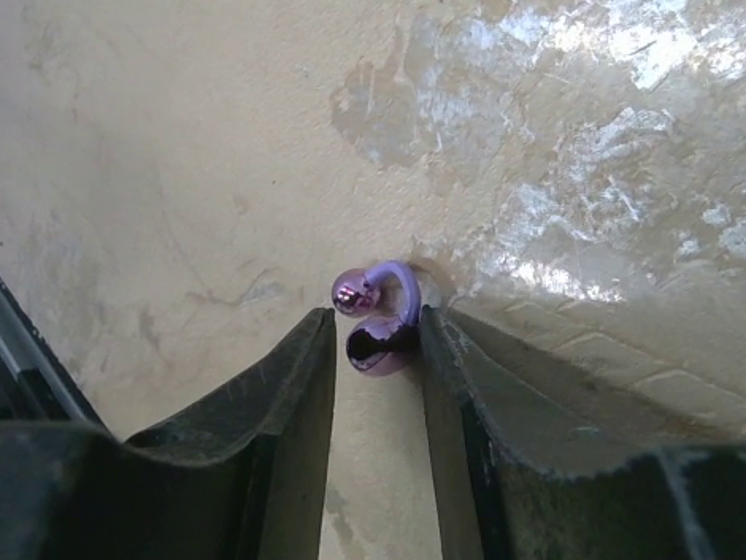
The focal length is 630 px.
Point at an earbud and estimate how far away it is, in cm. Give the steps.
Pixel: (380, 345)
Edge pixels: (369, 268), (395, 370)
Apparent size = √((395 − 369)² + (370 − 268)²) = 105 px
Actual size ≈ 2.6 cm
Distance = focal length × actual size / apparent size = 630 × 2.6 / 105 = 15.6 cm
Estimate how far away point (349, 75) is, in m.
0.172
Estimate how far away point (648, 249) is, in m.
0.114
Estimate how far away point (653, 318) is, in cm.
11.4
